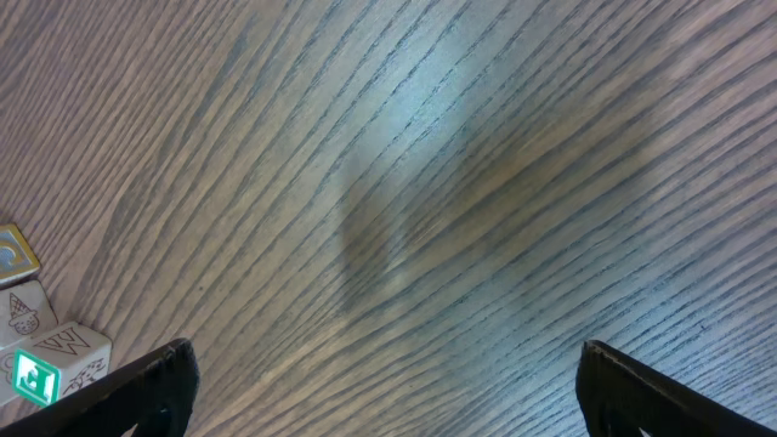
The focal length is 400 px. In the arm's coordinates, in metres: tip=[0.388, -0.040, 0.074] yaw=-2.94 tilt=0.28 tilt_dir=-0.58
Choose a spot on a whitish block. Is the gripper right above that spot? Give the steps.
Whitish block: at (28, 319)
Spot straight below the gripper: (424, 253)
Gap right in the picture ≈ -0.229 m
Gap up in the picture ≈ -0.054 m
Picture right, in the arm's axes = (cos(yaw), sin(yaw)) = (cos(-2.94), sin(-2.94)) = (-0.980, -0.200)
Picture up, in the arm's axes = (-sin(yaw), cos(yaw)) = (0.200, -0.980)
Move = gap right × picture right + gap up × picture up = -0.229 × (-0.980, -0.200) + (-0.054) × (0.200, -0.980) = (0.214, 0.099) m
Target = tip + move = (0.388, -0.040) + (0.214, 0.099) = (0.602, 0.059) m
Length of the move = √(0.214² + 0.099²) = 0.236 m
Lined up (within 0.02 m)? 0.236 ≥ 0.02, so no
